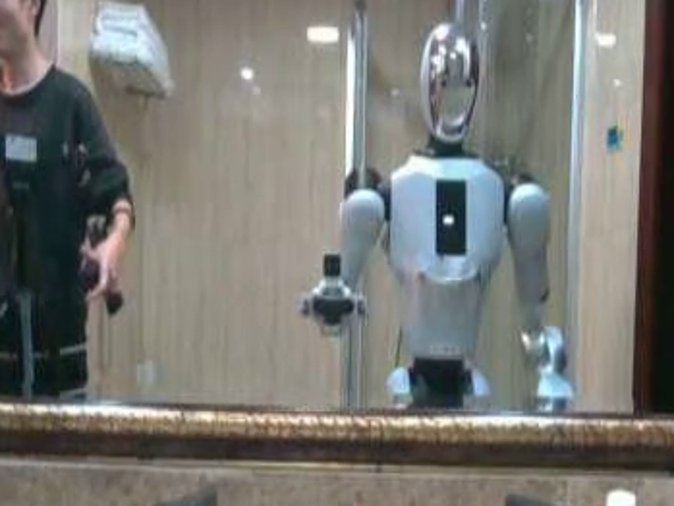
From the lens, point (219, 56) is about 2.6 m away.
The image puts point (649, 184) at a depth of 1.7 m.
Point (255, 255) and point (649, 184) sit about 1.3 m from each other.
